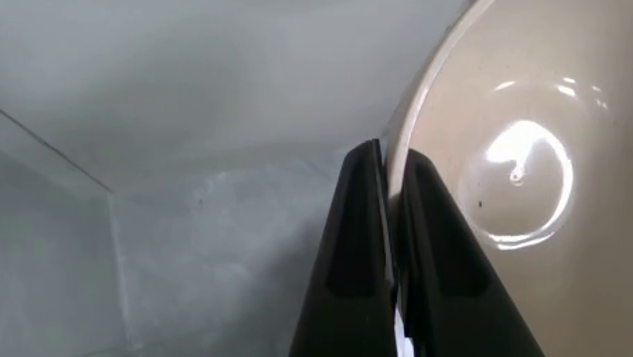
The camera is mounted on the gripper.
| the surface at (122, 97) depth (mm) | 423 |
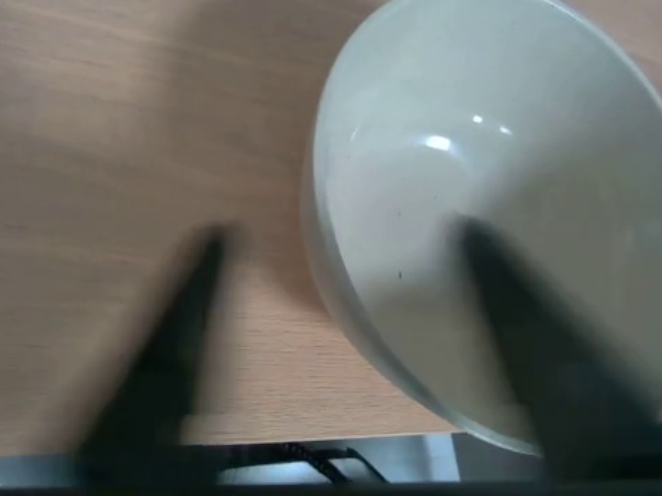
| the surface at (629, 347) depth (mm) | 157 |
